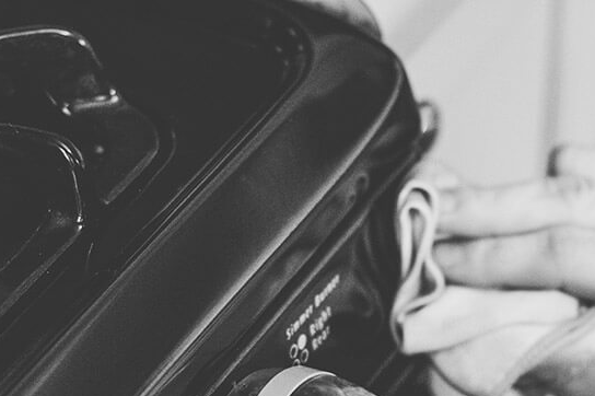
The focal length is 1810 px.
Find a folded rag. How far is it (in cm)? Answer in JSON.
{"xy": [486, 318], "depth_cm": 72.0}
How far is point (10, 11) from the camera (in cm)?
67.3
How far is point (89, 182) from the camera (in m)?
0.593
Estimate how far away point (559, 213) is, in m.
0.733
